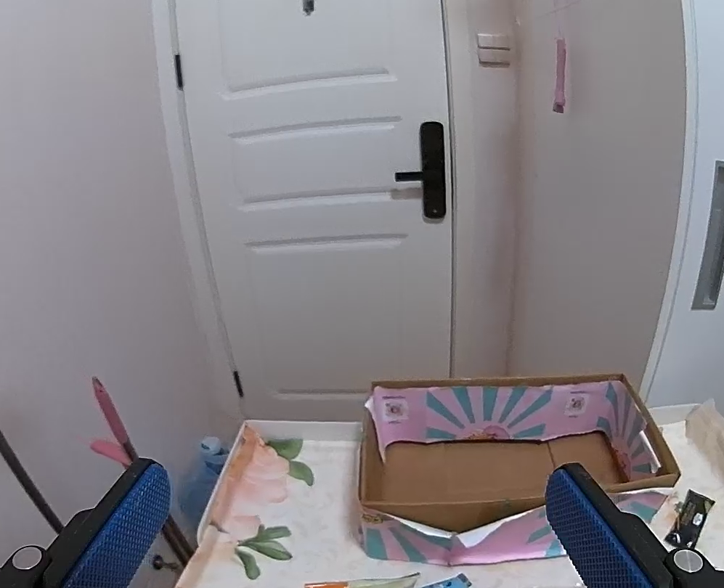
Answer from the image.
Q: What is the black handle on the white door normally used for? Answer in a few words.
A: Opening and closing the door
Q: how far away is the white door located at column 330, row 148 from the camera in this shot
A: approximately 119.6 cm
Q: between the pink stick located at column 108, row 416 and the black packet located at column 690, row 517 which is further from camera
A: the pink stick
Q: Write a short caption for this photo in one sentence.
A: An open, empty cardboard box with pink and teal stripes sits on a floral-covered table in front of a white door.
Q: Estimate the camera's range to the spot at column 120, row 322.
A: approximately 98.4 cm
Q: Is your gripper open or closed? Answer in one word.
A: Open
